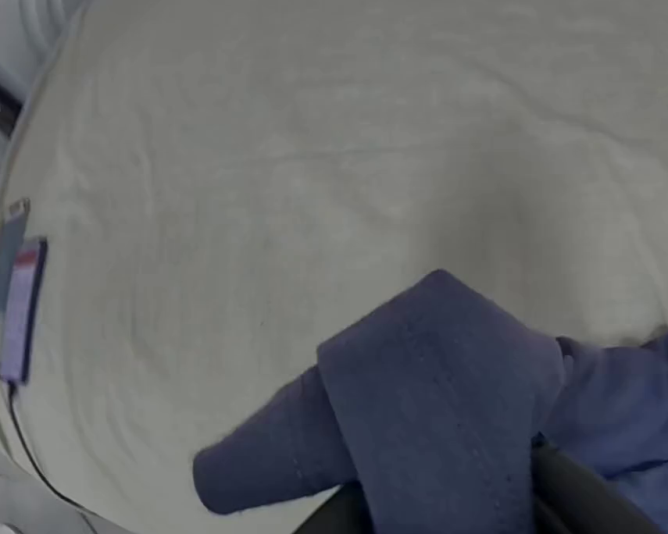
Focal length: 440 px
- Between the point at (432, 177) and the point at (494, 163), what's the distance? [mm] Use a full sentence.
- The segment joining the point at (432, 177) and the point at (494, 163) has a length of 45 mm.
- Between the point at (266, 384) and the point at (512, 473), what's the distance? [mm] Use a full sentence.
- The segment joining the point at (266, 384) and the point at (512, 473) has a length of 247 mm.
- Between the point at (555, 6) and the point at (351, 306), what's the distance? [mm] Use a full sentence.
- The segment joining the point at (555, 6) and the point at (351, 306) has a length of 313 mm.
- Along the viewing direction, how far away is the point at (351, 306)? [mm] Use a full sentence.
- Looking through the camera, the point at (351, 306) is about 296 mm away.
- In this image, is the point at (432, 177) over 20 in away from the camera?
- No
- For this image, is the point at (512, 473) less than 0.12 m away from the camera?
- Yes
